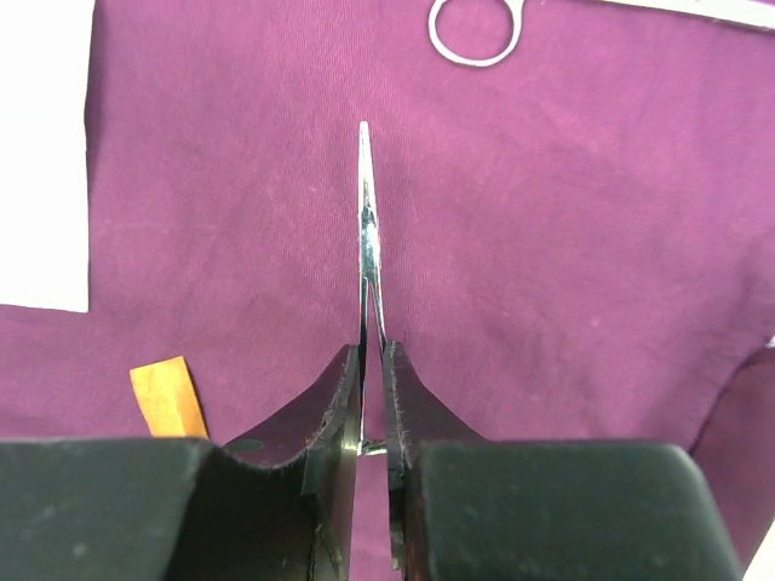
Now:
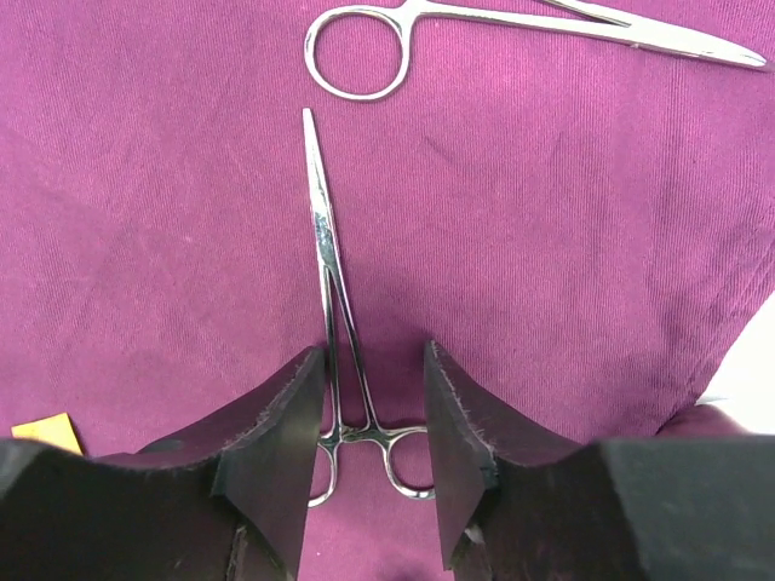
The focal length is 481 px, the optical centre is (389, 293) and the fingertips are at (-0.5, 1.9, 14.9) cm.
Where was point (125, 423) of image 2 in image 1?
[237, 365]
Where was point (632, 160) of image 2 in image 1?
[712, 121]
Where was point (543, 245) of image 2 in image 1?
[631, 196]
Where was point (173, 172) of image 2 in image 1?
[303, 128]
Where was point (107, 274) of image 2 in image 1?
[233, 222]
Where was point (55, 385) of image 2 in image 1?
[176, 328]
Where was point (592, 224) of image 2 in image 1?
[675, 179]
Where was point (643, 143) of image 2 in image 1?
[721, 106]
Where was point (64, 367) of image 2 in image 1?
[186, 310]
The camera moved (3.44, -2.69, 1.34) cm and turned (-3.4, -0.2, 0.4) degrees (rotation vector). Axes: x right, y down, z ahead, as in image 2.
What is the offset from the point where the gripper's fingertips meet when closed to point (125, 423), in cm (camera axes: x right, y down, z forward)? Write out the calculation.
Match in image 1: (237, 365)
Lens distortion: small
Corrected for the turn = (237, 365) rotated by (3.4, 0.2, -0.4) degrees = (240, 337)
Parallax in x = 240 - 125 = 115 px
Pixels from centre = 240 - 389 = -149 px
Depth = (focal length * move right - pixels from centre * move ahead) / parallax = (481 * 3.44 - (-149) * 1.34) / 115 = (1654.64 - (-199.66)) / 115 = 1854.3 / 115 = 16.1 cm
Right of the camera ≈ -9.0 cm
Down from the camera ≈ 4.4 cm
From the fingertips = (right, down, depth) - fingertips = (-9.0, 4.4, 16.1) - (-0.5, 1.9, 14.9) = (-8.5, 2.5, 1.2) cm
Is that point where the fingertips would close? no
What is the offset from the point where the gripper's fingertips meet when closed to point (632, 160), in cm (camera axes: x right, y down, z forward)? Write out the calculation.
Match in image 1: (712, 121)
Lens distortion: small
Corrected for the turn = (712, 121) rotated by (3.4, 0.2, -0.4) degrees = (721, 85)
Parallax in x = 721 - 632 = 89 px
Pixels from centre = 721 - 389 = 332 px
Depth = (focal length * move right - pixels from centre * move ahead) / parallax = (481 * 3.44 - 332 * 1.34) / 89 = (1654.64 - 444.88) / 89 = 1209.76 / 89 = 13.6 cm
Right of the camera = (x - centre x) * depth / focal length = (632 - 389) * 13.6 / 481 = 6.9 cm
Down from the camera = (y - centre y) * depth / focal length = (160 - 293) * 13.6 / 481 = -3.8 cm
From the fingertips = (right, down, depth) - fingertips = (6.9, -3.8, 13.6) - (-0.5, 1.9, 14.9) = (7.4, -5.7, -1.3) cm
Is that point where the fingertips would close? no
